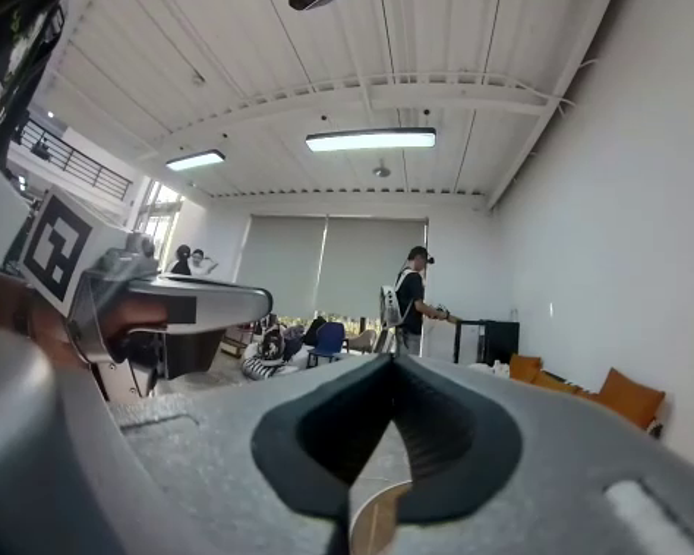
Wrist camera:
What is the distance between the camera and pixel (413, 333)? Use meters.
Estimated at 2.25m.
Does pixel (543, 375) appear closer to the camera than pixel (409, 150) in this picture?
Yes.
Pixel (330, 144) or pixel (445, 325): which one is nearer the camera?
pixel (330, 144)
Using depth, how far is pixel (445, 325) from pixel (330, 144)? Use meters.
About 2.89m, straight-line.
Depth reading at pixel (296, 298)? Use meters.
Somewhere near 4.21m.
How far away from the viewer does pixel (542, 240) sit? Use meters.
I'd say 1.64m.
